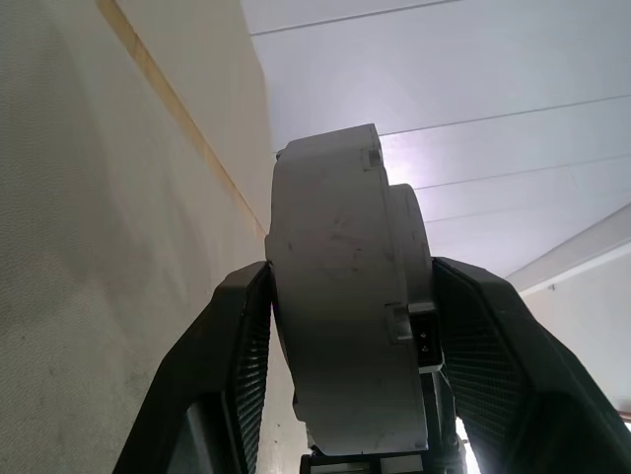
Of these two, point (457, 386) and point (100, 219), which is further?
point (100, 219)

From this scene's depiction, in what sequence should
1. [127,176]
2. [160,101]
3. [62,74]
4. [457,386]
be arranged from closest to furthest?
[457,386] < [62,74] < [127,176] < [160,101]

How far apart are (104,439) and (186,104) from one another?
0.685 ft

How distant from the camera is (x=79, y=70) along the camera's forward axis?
0.144 meters

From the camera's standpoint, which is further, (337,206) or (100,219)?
(100,219)

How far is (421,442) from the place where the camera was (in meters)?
0.092

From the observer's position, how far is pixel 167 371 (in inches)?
2.57

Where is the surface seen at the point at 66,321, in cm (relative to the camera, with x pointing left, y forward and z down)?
(7.7, 11.8, 2.6)

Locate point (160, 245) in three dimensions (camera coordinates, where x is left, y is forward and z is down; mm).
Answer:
(76, 191, 4)

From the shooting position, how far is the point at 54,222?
12.1cm

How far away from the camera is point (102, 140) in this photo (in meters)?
0.154

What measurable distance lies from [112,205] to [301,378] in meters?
0.112

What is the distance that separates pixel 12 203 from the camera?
10.6cm

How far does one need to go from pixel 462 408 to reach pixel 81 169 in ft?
0.471

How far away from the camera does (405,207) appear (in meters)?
0.104

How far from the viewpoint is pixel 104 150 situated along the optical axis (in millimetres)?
154

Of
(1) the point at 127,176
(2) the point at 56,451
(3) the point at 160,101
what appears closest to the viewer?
(2) the point at 56,451

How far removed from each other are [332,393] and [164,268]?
0.431ft

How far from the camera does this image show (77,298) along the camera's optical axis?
12.4cm

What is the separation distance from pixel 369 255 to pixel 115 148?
131mm

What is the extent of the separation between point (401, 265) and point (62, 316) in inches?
4.08

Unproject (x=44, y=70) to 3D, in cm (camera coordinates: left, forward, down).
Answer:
(8.9, 12.6, -5.6)

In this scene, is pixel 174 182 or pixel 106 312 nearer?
pixel 106 312
